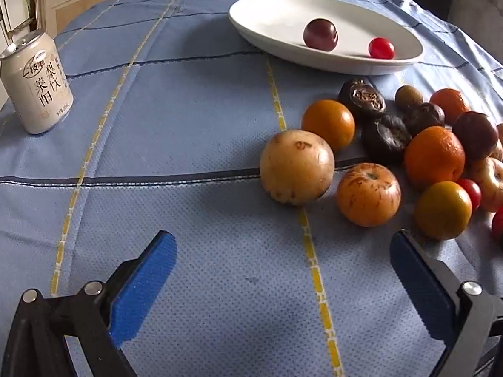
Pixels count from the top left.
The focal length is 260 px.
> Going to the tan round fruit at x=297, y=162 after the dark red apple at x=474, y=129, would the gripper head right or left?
left
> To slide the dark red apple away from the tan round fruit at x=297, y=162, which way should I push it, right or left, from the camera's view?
right
